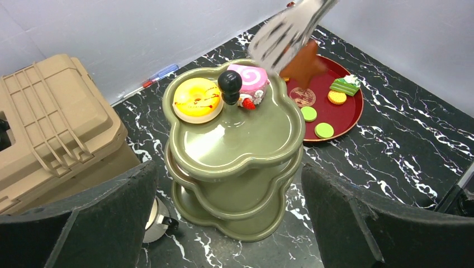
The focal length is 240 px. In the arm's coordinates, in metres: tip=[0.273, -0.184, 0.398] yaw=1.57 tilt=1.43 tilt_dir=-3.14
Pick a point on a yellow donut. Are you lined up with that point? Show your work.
Yellow donut: pixel (198, 105)
Going straight down, the gripper lands at: (230, 246)
Offset right in the picture ≈ -0.043 m
Offset up in the picture ≈ 0.137 m
Picture right, in the arm's axes = (cos(yaw), sin(yaw)) = (cos(1.57), sin(1.57)) = (0.001, 1.000)
Picture up, in the arm's axes = (-sin(yaw), cos(yaw)) = (-1.000, 0.001)
Move = offset right × picture right + offset up × picture up = -0.043 × (0.001, 1.000) + 0.137 × (-1.000, 0.001) = (-0.137, -0.043) m
Goal = tip + move = (0.273, -0.184) + (-0.137, -0.043) = (0.136, -0.227) m
Length of the move = √((-0.137)² + (-0.043)²) = 0.144 m
Lined up (within 0.02 m)? 0.144 ≥ 0.02, so no
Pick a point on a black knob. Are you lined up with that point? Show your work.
Black knob: pixel (229, 81)
Going straight down, the gripper lands at: (230, 246)
Offset right in the picture ≈ -0.001 m
Offset up in the picture ≈ 0.134 m
Picture right, in the arm's axes = (cos(yaw), sin(yaw)) = (cos(1.57), sin(1.57)) = (0.001, 1.000)
Picture up, in the arm's axes = (-sin(yaw), cos(yaw)) = (-1.000, 0.001)
Move = offset right × picture right + offset up × picture up = -0.001 × (0.001, 1.000) + 0.134 × (-1.000, 0.001) = (-0.134, -0.001) m
Goal = tip + move = (0.273, -0.184) + (-0.134, -0.001) = (0.139, -0.185) m
Length of the move = √((-0.134)² + (-0.001)²) = 0.134 m
Lined up (within 0.02 m)? 0.134 ≥ 0.02, so no
